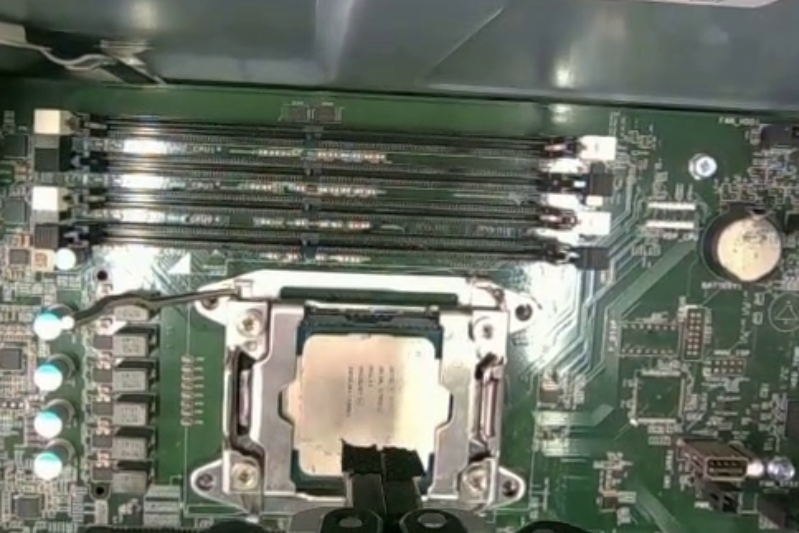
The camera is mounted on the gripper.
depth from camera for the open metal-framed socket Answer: The open metal-framed socket sits about 193 mm away.
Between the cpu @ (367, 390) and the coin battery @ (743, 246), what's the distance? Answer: Estimated: 122 mm.
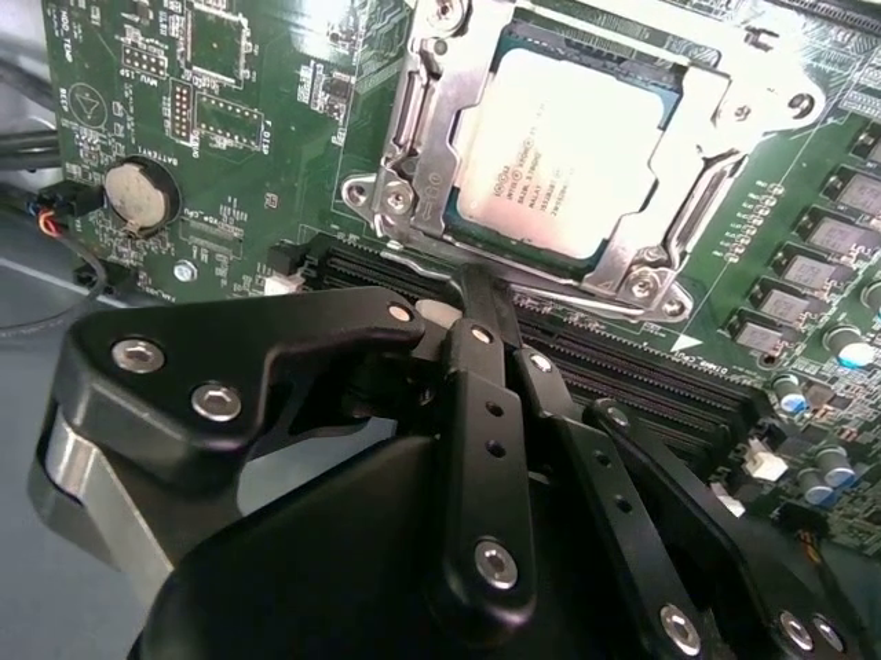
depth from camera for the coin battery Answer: The coin battery sits about 164 mm away.
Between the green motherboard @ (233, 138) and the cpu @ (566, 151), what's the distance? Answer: Estimated: 94 mm.
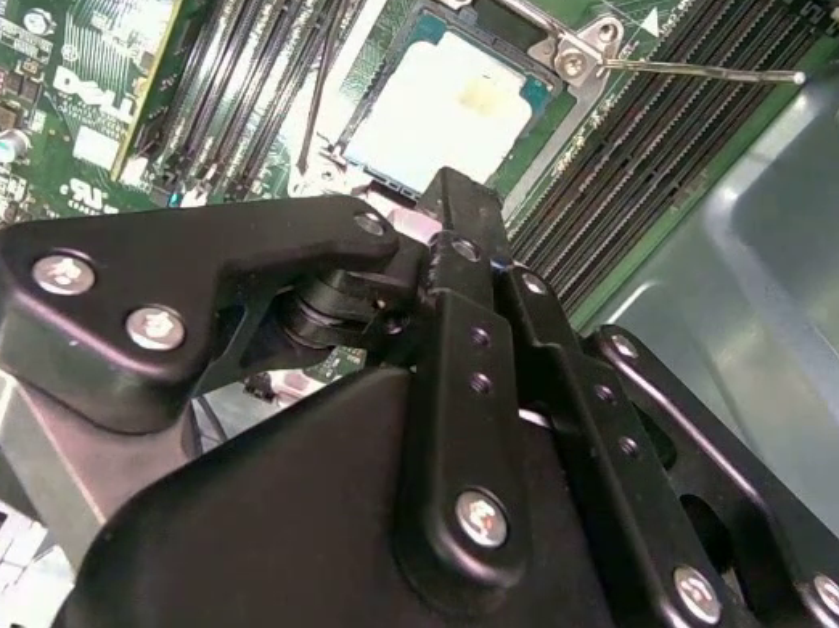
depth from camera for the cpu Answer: The cpu sits about 194 mm away.
